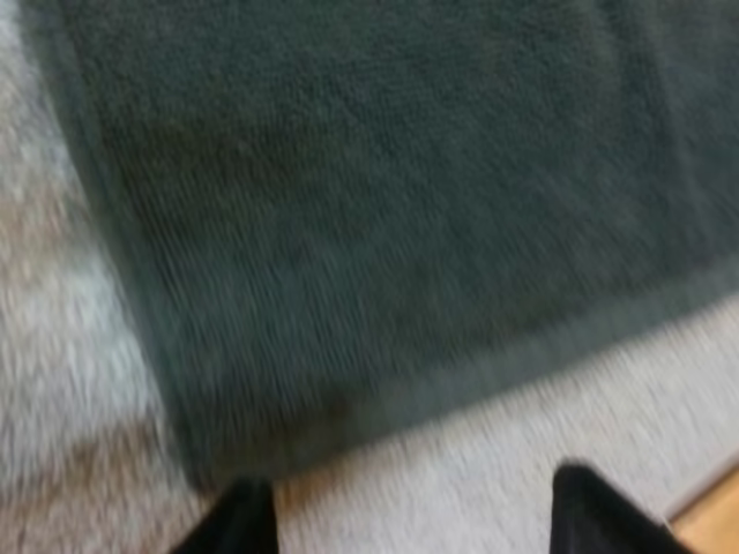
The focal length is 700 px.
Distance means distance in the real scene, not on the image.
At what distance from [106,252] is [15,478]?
0.050m

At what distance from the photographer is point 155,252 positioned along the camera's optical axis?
0.511ft

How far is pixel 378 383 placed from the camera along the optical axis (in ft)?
0.596

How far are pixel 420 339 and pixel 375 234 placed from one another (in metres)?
0.031

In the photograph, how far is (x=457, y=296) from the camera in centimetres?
19.1

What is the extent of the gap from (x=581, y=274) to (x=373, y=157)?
0.245 feet

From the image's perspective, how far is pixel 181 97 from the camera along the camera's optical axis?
0.156 meters

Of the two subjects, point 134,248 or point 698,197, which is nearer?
point 134,248

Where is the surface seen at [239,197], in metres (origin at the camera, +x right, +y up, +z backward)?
(-0.034, 0.021, -0.163)

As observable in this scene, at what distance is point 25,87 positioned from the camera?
0.469 ft

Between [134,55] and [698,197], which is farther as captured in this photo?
[698,197]

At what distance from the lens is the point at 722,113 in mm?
229

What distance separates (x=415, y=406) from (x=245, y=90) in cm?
9.0

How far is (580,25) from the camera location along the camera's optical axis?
0.202 m

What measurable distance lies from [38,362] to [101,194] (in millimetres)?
37

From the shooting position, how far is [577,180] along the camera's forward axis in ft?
0.676

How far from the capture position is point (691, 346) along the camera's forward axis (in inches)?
9.10

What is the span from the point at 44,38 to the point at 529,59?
4.77 inches

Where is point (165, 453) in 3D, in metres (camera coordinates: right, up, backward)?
(-0.050, -0.037, -0.160)

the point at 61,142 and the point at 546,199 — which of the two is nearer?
the point at 61,142

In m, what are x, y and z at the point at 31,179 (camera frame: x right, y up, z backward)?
(-0.072, 0.022, -0.144)
